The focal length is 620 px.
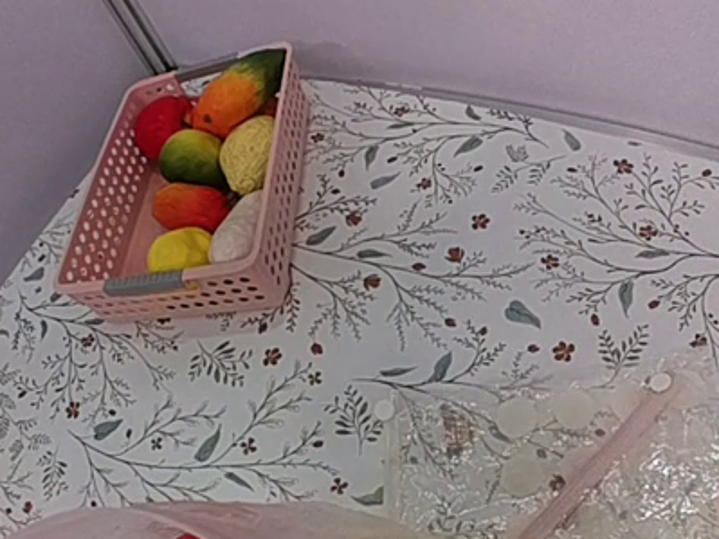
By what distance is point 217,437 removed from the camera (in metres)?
0.48

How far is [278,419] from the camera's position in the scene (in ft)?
1.55

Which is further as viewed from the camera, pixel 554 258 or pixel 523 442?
pixel 554 258

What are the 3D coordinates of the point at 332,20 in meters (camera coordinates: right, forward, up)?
(-0.026, 0.645, 0.276)

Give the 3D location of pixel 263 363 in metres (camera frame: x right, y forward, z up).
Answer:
(-0.080, 0.506, -0.079)

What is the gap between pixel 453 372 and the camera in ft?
1.50

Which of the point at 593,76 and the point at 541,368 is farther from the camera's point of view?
the point at 593,76

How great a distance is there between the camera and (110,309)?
0.55 metres

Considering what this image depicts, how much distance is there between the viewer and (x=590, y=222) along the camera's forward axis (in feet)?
1.64

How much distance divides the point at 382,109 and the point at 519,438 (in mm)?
383

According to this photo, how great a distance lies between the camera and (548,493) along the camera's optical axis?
38.6 cm

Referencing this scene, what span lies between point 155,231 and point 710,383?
1.781ft

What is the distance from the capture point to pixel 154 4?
0.75 metres

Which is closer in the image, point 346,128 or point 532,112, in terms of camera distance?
point 532,112

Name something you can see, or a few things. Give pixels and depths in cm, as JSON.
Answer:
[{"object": "zipper", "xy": [602, 458], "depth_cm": 38.7}]

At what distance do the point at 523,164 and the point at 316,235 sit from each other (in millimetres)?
205

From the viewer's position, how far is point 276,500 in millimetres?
433

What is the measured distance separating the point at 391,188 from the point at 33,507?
0.45m
